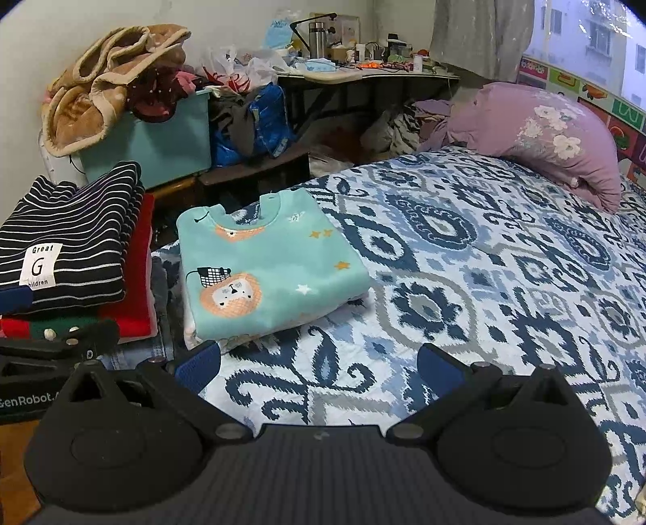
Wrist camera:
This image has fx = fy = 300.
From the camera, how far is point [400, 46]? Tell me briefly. Around 139.8 cm.
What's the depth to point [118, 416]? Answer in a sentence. It's 5.1 cm away.
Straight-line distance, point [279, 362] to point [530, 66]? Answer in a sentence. They're about 183.1 cm apart.
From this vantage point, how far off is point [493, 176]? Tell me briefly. Estimated at 75.3 cm.
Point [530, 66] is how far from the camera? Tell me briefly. 102.2 cm or so.
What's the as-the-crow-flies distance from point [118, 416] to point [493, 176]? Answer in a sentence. That's roughly 95.4 cm.
